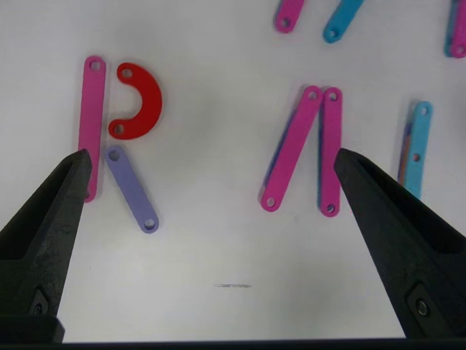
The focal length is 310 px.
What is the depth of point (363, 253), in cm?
33.9
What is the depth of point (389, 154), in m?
0.34
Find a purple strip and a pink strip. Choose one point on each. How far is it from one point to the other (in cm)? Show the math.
Purple strip: at (132, 189), depth ≈ 28.6 cm
Pink strip: at (91, 121), depth ≈ 27.6 cm
Offset across the image ≈ 6.9 cm
Depth offset = 28.6 - 27.6 = 1.0 cm
Straight-line distance = sqrt(offset across the image^2 + depth offset^2) = sqrt(6.9^2 + 1.0^2) = 7.0 cm
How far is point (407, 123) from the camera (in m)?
0.34
